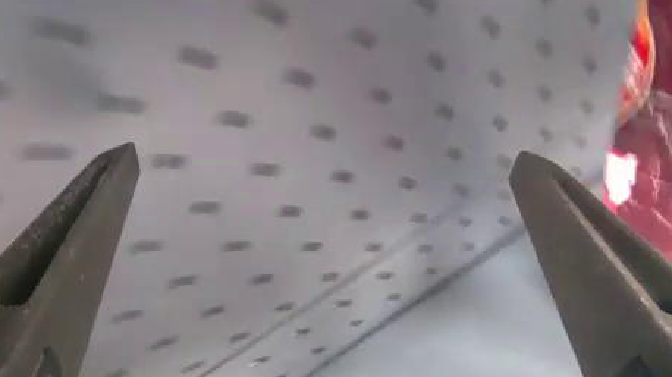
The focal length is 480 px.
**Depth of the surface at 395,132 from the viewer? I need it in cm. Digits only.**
19.1

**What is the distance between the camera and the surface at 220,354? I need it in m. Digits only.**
0.206

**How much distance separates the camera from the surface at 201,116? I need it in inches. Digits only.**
5.6

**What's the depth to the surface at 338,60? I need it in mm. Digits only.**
160

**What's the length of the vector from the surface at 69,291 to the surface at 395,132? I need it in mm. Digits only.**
135

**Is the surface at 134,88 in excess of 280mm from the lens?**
Nope

